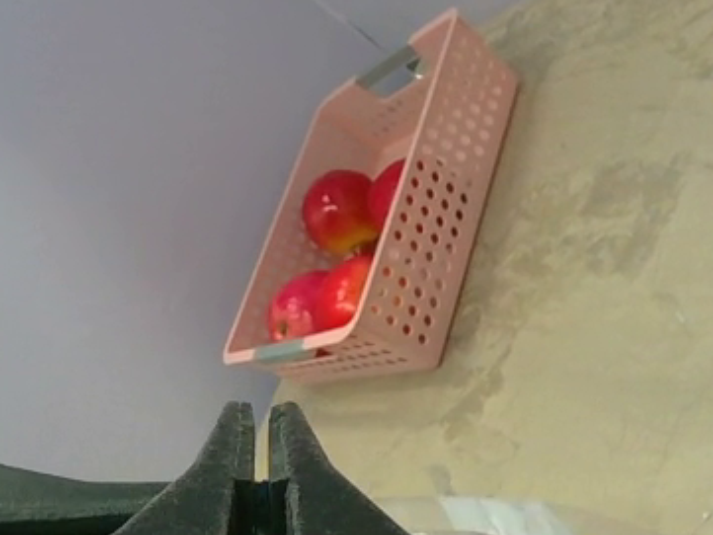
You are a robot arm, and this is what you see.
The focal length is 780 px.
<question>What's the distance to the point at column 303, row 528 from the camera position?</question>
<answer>8.5 centimeters</answer>
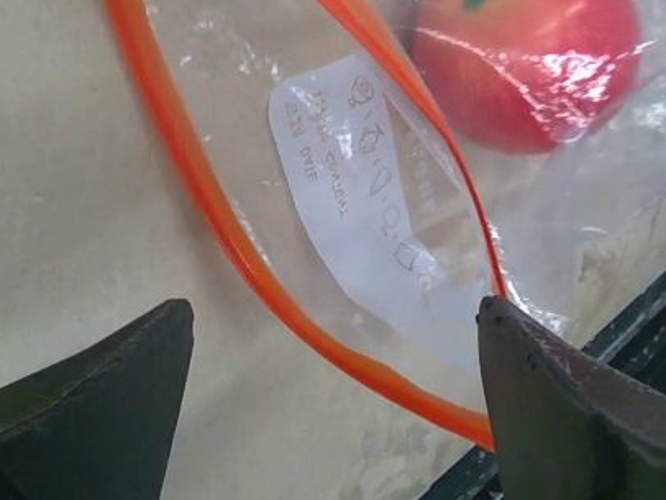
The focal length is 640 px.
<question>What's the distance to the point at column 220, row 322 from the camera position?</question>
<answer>21.7 centimeters</answer>
